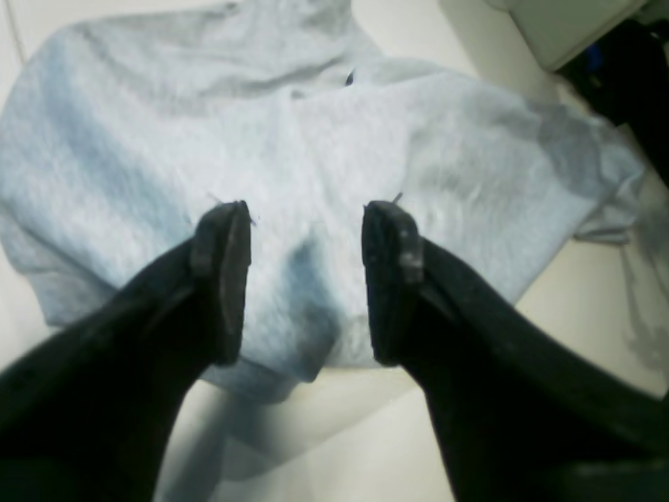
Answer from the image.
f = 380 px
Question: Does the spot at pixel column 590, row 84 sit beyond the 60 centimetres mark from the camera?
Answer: No.

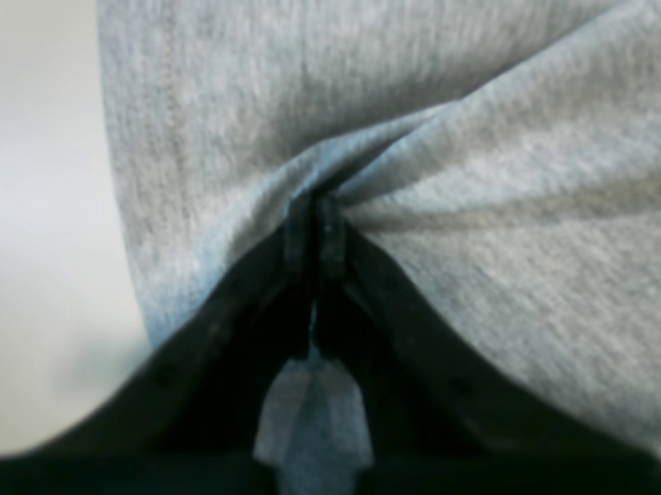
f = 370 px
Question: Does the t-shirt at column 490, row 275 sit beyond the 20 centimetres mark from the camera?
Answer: No.

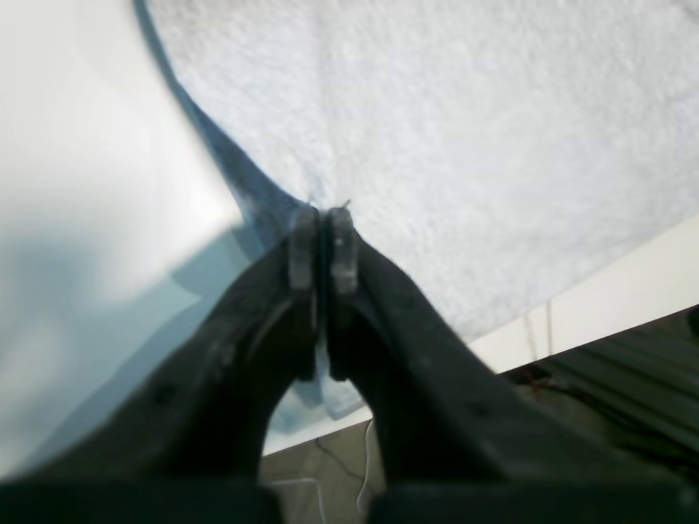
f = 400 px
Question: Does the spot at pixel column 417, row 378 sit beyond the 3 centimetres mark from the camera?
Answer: Yes.

